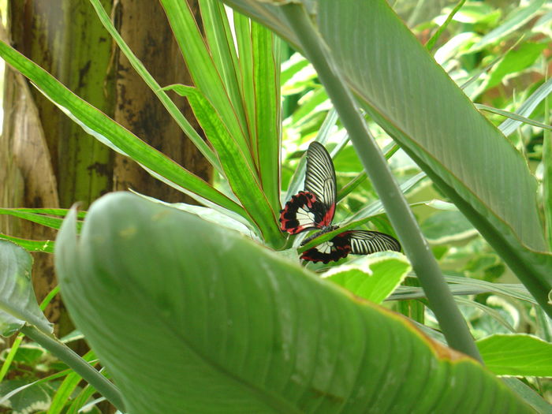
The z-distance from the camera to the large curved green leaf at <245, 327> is 42 cm.
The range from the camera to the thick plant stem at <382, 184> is 55 cm.
